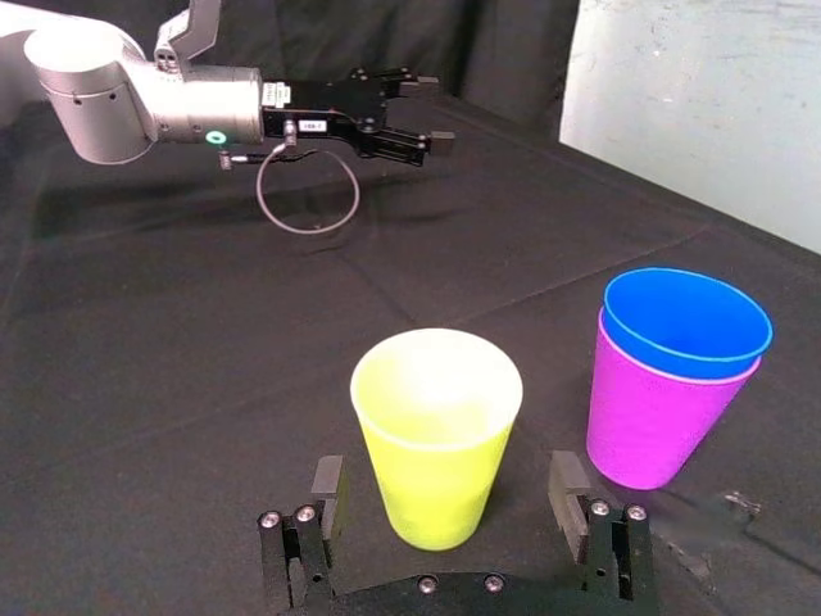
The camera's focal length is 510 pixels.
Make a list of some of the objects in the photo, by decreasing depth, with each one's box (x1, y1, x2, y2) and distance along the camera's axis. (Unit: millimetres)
blue cup: [603, 268, 774, 379]; 240 mm
yellow cup: [350, 329, 522, 551]; 225 mm
pink cup: [586, 313, 761, 490]; 211 mm

